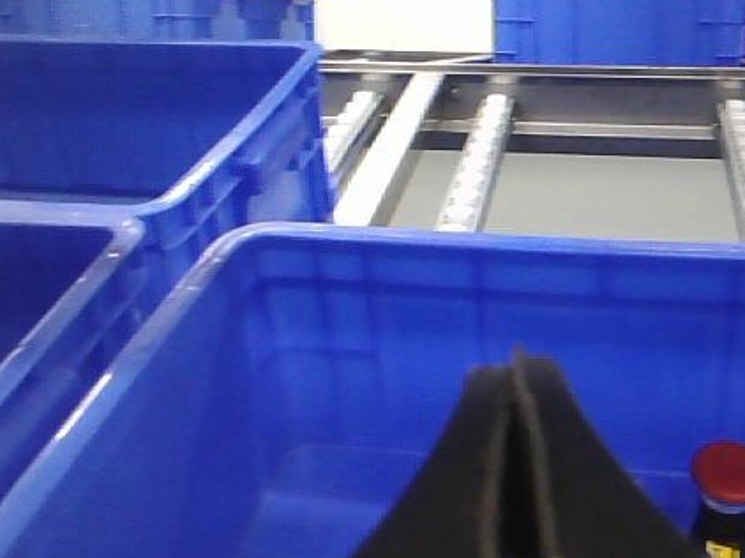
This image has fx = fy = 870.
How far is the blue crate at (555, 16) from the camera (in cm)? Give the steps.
Actual span ≈ 42.0 cm
Edge pixels: (495, 18), (744, 18)
Span in the image = 744 − 495 = 249 px
Depth = focal length × actual span ÷ span in the image = 870 × 42.0 ÷ 249 = 146.7 cm
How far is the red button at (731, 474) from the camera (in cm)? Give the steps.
Actual span ≈ 3.3 cm
Edge pixels: (731, 442), (731, 504)
Span in the image = 504 − 442 = 62 px
Depth = focal length × actual span ÷ span in the image = 870 × 3.3 ÷ 62 = 46.3 cm
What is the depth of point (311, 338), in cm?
52.1
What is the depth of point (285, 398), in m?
0.54
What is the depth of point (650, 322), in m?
0.48
